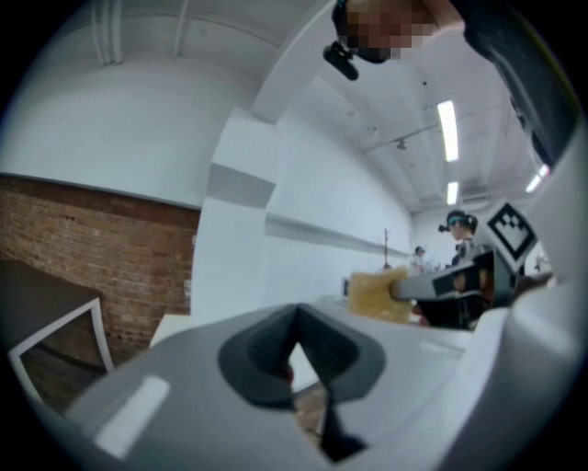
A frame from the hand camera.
1. Looking at this photo, would you say the spot at pixel (300, 190) is nearer to the camera than the spot at pixel (376, 315)?
No
2. Quick check: how far is the spot at pixel (300, 190) from the spot at pixel (227, 198)? A rough figure will do. Use a full sentence.
The estimated distance from the spot at pixel (227, 198) to the spot at pixel (300, 190) is 0.6 metres.
3. What is the direct line distance between the spot at pixel (368, 254) and the spot at pixel (381, 207)? A rough figure will do. Use a full sentence.
The distance of the spot at pixel (368, 254) from the spot at pixel (381, 207) is about 0.9 metres.
